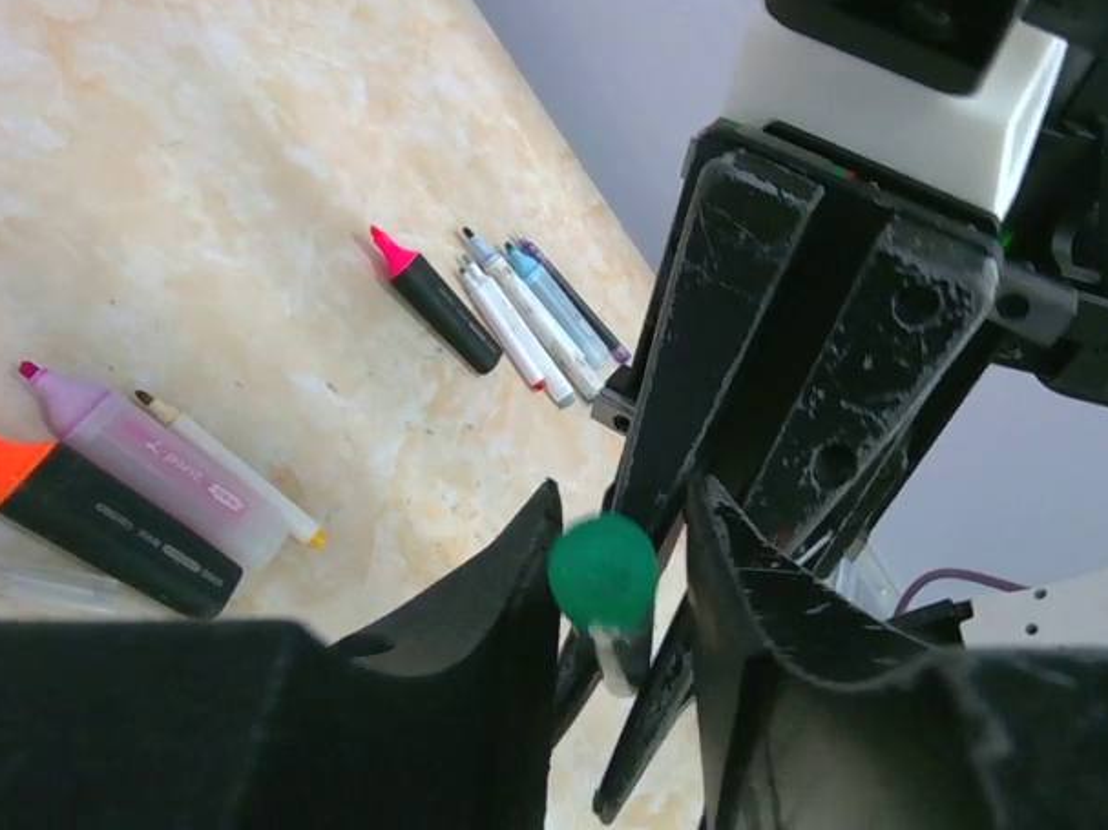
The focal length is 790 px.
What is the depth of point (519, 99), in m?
0.637
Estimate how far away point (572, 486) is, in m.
0.472
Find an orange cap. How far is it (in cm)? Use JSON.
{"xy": [6, 460], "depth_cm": 23.7}
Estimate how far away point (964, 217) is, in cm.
14.8
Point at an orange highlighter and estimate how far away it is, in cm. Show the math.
Location: (55, 493)
Opposite edges: (62, 547), (104, 471)
Size in the image = √((104 − 62)² + (547 − 471)²) = 87 px
Physical size ≈ 2.6 cm
Depth = focal length × physical size / size in the image = 790 × 2.6 / 87 = 23.6 cm
